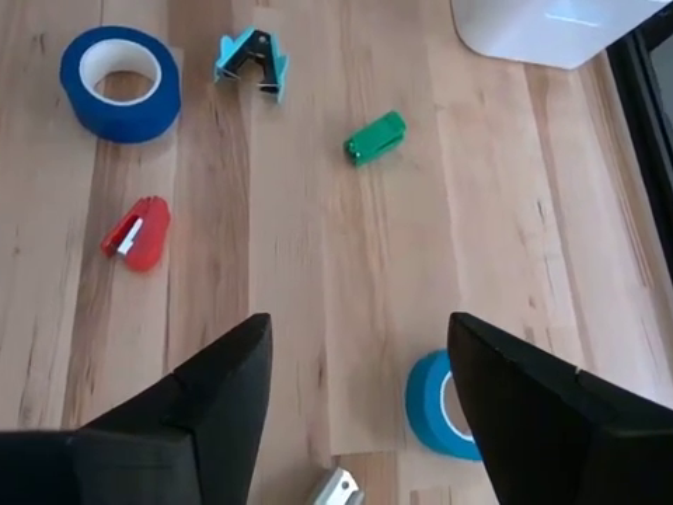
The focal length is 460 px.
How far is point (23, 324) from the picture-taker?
8.57 inches

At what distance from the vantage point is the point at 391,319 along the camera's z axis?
0.28m

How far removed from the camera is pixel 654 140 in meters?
0.37

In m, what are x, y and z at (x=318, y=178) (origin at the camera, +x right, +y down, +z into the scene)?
(-0.011, -0.047, 0.290)

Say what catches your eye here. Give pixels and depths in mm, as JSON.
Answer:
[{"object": "red stapler", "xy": [136, 233], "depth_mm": 233}, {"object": "teal stapler remover", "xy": [251, 56], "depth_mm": 288}, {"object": "blue tape roll", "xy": [119, 84], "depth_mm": 270}, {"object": "green stapler", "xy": [375, 136], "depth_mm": 290}]

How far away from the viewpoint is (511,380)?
0.08 m

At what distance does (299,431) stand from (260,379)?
6.49 inches

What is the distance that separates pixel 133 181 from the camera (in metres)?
0.26

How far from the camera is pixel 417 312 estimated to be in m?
0.28

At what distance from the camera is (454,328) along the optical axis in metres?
0.10

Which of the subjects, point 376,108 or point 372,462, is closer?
point 372,462

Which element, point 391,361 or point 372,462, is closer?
point 372,462

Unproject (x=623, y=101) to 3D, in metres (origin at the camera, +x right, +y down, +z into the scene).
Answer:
(0.248, -0.131, 0.396)

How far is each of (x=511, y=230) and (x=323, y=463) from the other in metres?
0.20

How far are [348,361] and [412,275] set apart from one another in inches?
2.72

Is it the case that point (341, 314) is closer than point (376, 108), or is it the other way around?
point (341, 314)

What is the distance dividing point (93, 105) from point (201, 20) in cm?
10.8

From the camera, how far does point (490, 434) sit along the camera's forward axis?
0.09 m
